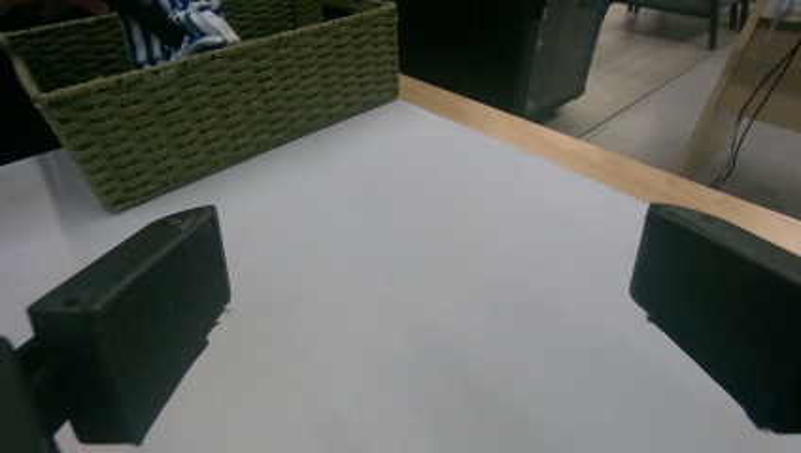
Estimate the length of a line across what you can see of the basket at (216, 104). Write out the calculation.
Physical size ≈ 37.8 cm
Opposite edges: (48, 124), (398, 65)
Apparent size = √((398 - 48)² + (124 - 65)²) = 355 px
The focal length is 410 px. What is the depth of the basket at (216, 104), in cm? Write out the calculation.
Distance = focal length × physical size / apparent size = 410 × 37.8 / 355 = 43.7 cm
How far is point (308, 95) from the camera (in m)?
0.475
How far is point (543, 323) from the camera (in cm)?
28.5
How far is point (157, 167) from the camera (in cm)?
39.7
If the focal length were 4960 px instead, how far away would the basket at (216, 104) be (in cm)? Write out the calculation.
Distance = focal length × physical size / apparent size = 4960 × 37.8 / 355 = 528.1 cm
